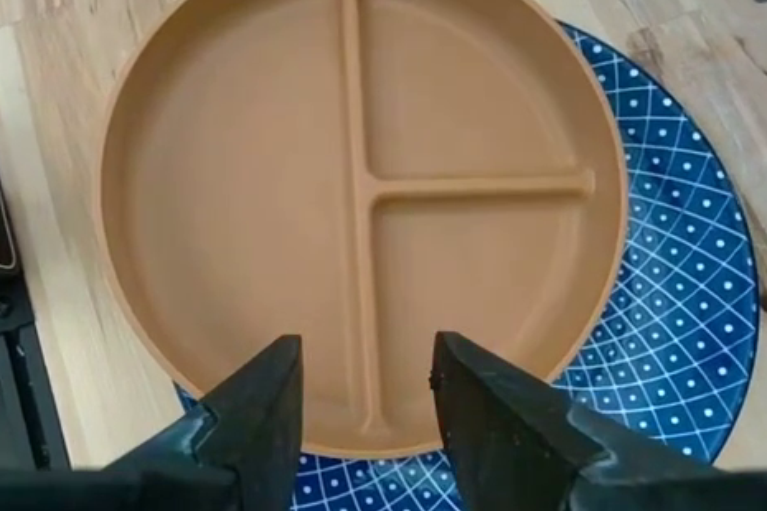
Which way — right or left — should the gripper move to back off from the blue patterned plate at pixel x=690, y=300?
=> left
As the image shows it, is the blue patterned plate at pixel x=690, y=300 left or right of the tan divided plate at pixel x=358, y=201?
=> right
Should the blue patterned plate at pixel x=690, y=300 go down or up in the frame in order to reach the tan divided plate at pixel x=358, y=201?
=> up
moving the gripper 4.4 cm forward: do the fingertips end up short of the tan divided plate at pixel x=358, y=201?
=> yes
